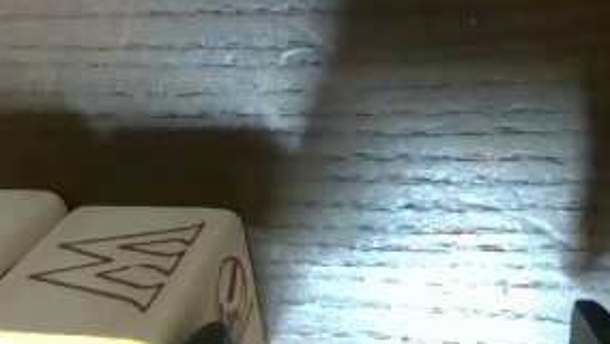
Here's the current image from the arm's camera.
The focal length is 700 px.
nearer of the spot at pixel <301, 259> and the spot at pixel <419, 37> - The spot at pixel <419, 37>.
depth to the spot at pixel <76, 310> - 93mm.
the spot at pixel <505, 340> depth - 110mm.
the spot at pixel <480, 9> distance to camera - 87mm.
